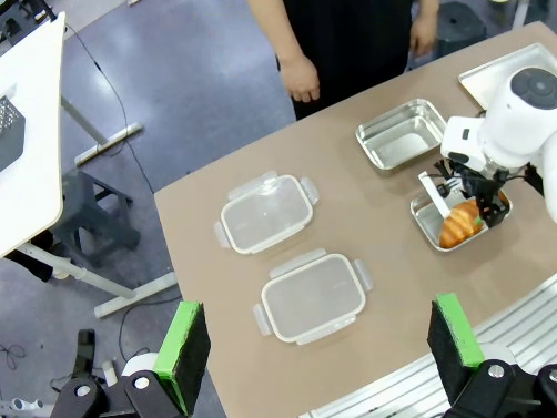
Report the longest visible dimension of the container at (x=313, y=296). ~24.1 cm.
